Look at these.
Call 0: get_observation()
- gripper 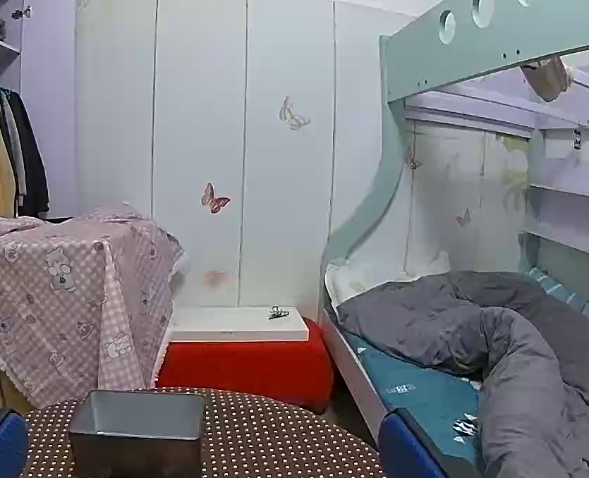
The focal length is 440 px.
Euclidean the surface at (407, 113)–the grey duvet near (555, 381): 1.38 metres
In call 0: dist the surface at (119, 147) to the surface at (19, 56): 0.64 metres
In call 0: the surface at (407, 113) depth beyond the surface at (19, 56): 0.41 metres
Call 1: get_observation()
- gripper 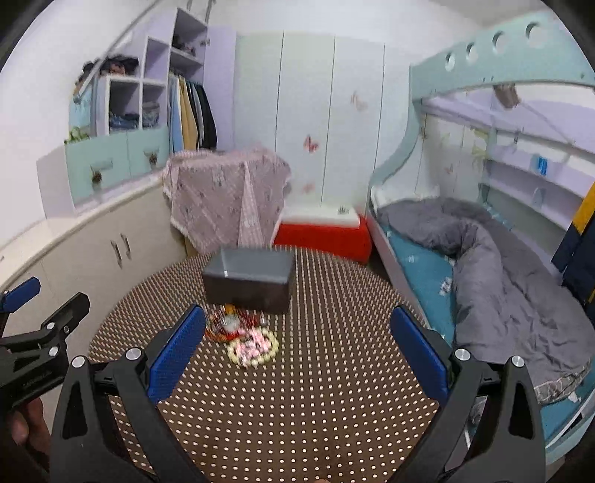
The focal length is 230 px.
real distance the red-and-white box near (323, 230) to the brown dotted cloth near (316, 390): 1.38 metres
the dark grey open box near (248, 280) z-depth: 0.33 metres
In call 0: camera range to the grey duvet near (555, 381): 0.88 metres
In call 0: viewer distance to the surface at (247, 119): 1.85 metres
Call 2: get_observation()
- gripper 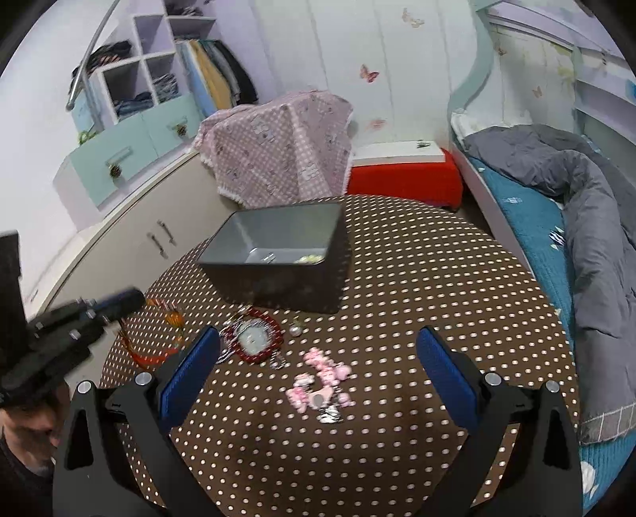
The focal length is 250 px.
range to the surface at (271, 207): 0.28 metres
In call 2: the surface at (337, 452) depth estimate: 0.14 metres
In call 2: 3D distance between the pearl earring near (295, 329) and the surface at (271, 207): 0.14 metres
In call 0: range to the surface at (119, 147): 1.76 metres
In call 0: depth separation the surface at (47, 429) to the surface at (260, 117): 1.40 metres
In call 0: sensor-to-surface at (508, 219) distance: 2.12 metres
